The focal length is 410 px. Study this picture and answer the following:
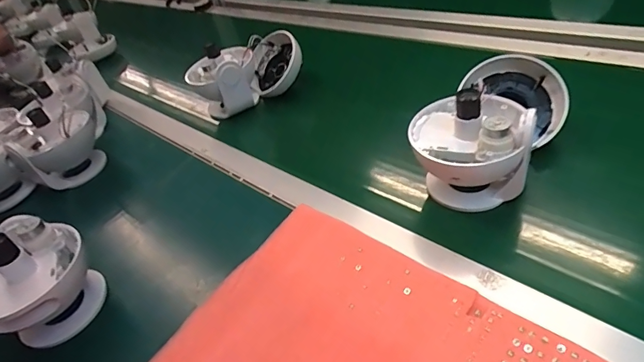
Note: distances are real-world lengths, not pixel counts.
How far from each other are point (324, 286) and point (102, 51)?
0.96m

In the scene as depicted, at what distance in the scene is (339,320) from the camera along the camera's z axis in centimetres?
36.4

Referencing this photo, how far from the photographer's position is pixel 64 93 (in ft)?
2.23

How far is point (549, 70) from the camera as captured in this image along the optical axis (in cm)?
46.7

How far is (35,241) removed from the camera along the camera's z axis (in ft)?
1.38

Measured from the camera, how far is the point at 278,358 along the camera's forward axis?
35.2 cm

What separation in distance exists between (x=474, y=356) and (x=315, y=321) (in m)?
0.13

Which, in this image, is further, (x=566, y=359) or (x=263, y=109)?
(x=263, y=109)

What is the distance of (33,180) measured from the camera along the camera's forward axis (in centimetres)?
64.1

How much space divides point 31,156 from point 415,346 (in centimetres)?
57.5

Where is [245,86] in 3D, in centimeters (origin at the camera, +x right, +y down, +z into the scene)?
(-12.7, -15.7, 68.0)

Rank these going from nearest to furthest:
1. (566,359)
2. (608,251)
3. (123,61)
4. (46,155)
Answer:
(566,359)
(608,251)
(46,155)
(123,61)

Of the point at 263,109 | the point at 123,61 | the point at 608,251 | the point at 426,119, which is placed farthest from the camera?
the point at 123,61

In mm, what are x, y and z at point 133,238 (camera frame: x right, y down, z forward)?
(-237, 72, 514)

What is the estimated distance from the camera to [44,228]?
43.1cm

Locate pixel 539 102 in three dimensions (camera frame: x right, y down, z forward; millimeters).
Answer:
(262, -95, 494)

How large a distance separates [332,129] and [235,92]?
215 mm

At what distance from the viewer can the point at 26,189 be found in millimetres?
650

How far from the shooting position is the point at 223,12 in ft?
3.88

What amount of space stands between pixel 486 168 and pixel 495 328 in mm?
148

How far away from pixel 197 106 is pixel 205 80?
0.387 ft

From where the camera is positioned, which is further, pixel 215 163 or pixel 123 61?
pixel 123 61
